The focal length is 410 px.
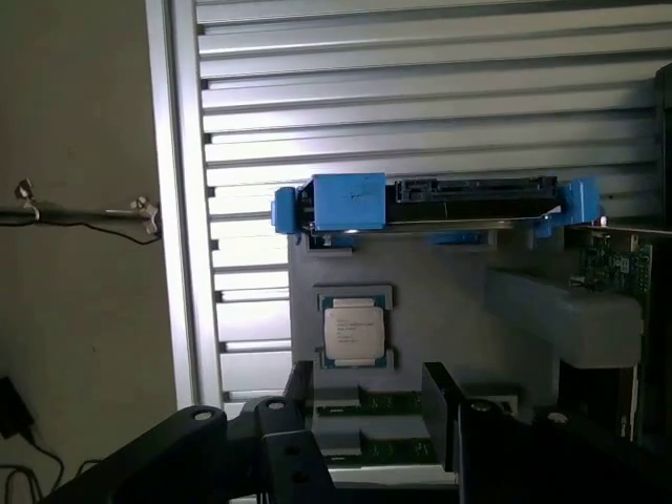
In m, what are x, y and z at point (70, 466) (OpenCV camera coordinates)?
(-0.783, 0.622, 1.208)

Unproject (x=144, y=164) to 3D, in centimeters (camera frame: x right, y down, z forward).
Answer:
(-53.4, -25.8, 114.8)

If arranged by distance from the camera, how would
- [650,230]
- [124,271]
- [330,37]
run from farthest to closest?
[124,271], [330,37], [650,230]

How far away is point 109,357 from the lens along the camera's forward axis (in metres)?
1.176

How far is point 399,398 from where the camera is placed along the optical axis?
0.992 feet

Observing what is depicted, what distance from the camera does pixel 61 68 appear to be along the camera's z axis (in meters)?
1.146

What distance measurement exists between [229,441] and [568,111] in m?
0.318

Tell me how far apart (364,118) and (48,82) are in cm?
124.6

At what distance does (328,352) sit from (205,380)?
0.104 m

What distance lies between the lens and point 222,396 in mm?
322

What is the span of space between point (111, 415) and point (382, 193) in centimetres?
132.7

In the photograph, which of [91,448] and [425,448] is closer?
[425,448]

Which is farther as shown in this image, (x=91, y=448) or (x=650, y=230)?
(x=91, y=448)

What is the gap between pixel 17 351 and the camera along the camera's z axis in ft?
3.919

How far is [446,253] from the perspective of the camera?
0.990 feet

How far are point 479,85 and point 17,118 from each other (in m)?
1.356

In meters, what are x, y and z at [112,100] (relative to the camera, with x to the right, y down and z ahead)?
(-0.621, -0.437, 1.142)

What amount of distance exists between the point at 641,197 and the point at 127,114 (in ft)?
3.986

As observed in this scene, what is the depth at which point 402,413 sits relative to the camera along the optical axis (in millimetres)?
285

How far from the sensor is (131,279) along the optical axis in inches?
45.53

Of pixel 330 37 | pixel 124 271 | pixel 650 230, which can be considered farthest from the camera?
pixel 124 271

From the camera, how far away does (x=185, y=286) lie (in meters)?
0.316

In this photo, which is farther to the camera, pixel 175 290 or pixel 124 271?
pixel 124 271
